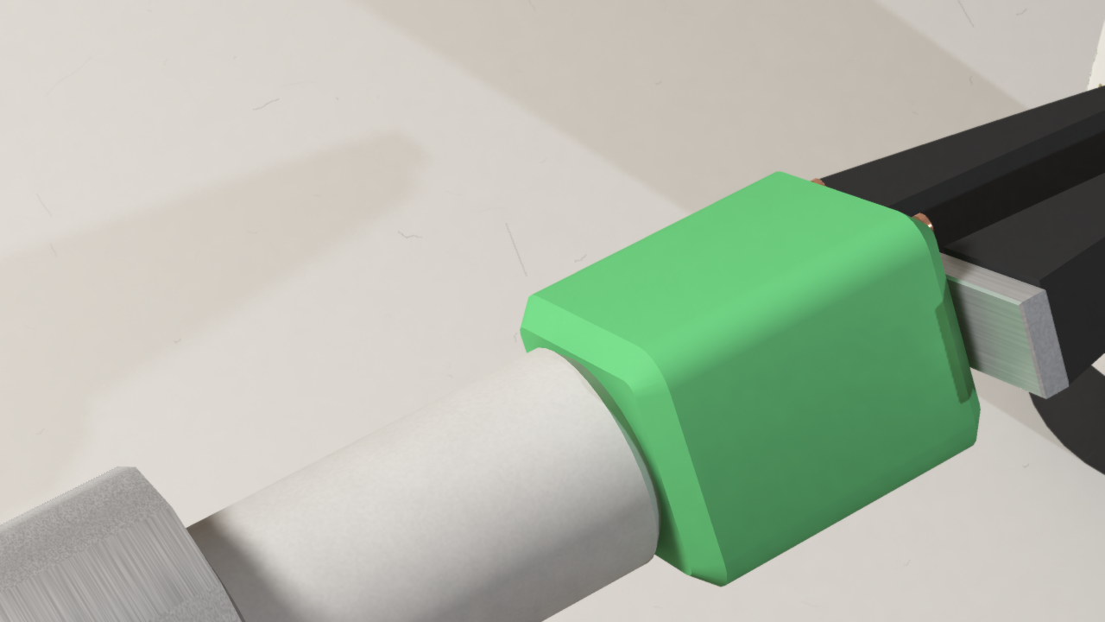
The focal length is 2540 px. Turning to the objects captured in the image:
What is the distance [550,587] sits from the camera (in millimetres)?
430

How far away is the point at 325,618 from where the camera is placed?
411mm

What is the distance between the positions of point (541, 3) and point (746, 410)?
1.267 ft

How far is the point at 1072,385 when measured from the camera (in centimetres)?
68.3

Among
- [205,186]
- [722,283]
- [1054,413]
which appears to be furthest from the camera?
[205,186]

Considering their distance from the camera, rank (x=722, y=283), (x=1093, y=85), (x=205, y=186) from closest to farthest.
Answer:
(x=722, y=283)
(x=1093, y=85)
(x=205, y=186)

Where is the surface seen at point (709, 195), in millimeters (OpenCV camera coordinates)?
(46, -34, 754)

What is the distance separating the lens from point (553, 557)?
42.7cm

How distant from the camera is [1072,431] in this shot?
694 millimetres

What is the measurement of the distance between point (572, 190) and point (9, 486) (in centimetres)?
18.6

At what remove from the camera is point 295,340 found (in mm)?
722

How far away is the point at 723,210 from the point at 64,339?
30.5cm

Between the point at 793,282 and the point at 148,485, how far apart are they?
0.374 ft

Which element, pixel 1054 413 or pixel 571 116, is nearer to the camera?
pixel 1054 413

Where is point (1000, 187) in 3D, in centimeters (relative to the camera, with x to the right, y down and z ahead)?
(8.7, -2.4, 49.6)

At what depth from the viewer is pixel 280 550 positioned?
414mm

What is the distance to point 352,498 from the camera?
1.378ft

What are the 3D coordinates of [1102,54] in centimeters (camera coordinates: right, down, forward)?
(13.3, -6.2, 61.3)

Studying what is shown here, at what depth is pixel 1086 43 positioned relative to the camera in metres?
0.790

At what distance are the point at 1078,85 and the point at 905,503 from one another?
0.164m

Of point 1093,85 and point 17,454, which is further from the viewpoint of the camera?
point 17,454
